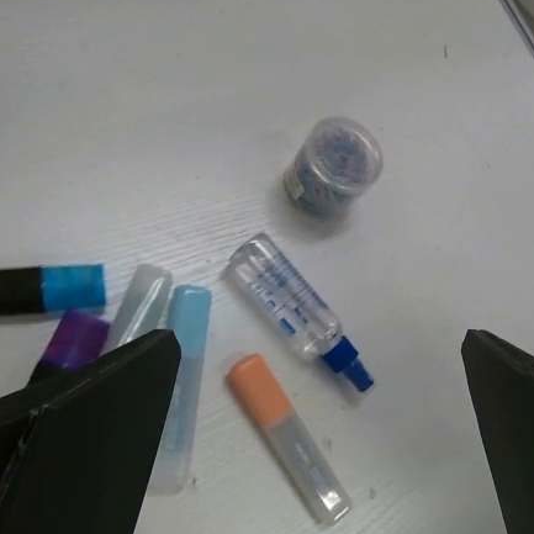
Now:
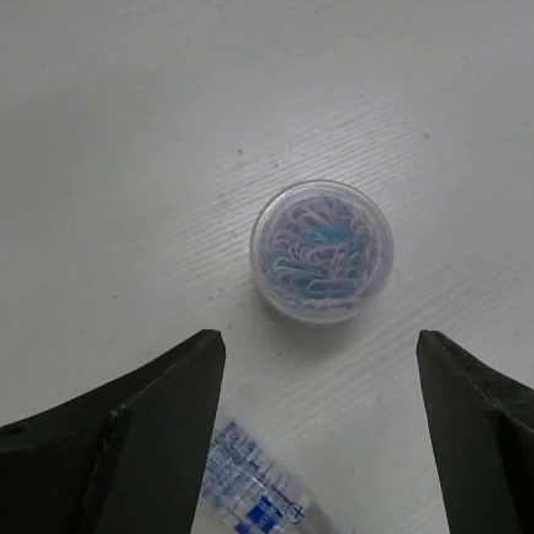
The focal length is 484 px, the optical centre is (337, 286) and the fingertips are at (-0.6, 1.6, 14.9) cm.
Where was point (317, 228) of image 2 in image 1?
[340, 145]
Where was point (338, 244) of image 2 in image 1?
[351, 155]
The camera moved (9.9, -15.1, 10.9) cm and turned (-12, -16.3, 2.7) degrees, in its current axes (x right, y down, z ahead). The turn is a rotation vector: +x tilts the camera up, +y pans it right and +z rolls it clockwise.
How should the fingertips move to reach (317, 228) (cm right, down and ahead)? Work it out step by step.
In image 1: (340, 145)
Lens distortion: small
Without the rotation = (340, 145) rotated by (12, 16.3, -2.7) degrees = (479, 13)
Disparity in y = 13 − 228 = -215 px
Pixels from centre = 13 − 286 = -273 px
Depth = (focal length × move down − pixels from centre × move ahead) / disparity = (484 × (-15.1) − (-273) × 10.9) / (-215) = (-7308.4 − (-2975.7)) / (-215) = -4332.7 / (-215) = 20.2 cm
Right of the camera = (x − centre x) × depth / focal length = (317 − 337) × 20.2 / 484 = -0.8 cm
Down from the camera = (y − centre y) × depth / focal length = (228 − 286) × 20.2 / 484 = -2.4 cm
From the fingertips = (right, down, depth) − fingertips = (-0.8, -2.4, 20.2) − (-0.6, 1.6, 14.9) = (-0.2, -4.0, 5.3) cm
Is that point where the fingertips would close? no
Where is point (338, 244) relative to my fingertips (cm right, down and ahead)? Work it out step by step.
In image 1: (351, 155)
Lens distortion: small
Without the rotation = (351, 155) rotated by (12, 16.3, -2.7) degrees = (492, 23)
Disparity in y = 23 − 244 = -221 px
Pixels from centre = 23 − 286 = -263 px
Depth = (focal length × move down − pixels from centre × move ahead) / disparity = (484 × (-15.1) − (-263) × 10.9) / (-221) = (-7308.4 − (-2866.7)) / (-221) = -4441.7 / (-221) = 20.1 cm
Right of the camera = (x − centre x) × depth / focal length = (338 − 337) × 20.1 / 484 = 0.0 cm
Down from the camera = (y − centre y) × depth / focal length = (244 − 286) × 20.1 / 484 = -1.7 cm
From the fingertips = (right, down, depth) − fingertips = (0.0, -1.7, 20.1) − (-0.6, 1.6, 14.9) = (0.6, -3.3, 5.2) cm
Is that point where the fingertips would close? no
